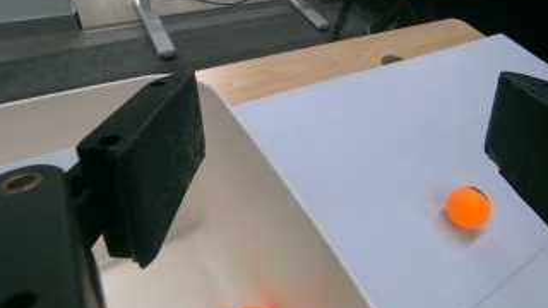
1. How much distance separates the camera from the orange table tennis ball at (466, 202) in millimetres? Leave out the unit.
342
2. Could a parallel gripper set to 22 mm close around the orange table tennis ball at (466, 202)? True or false?
false
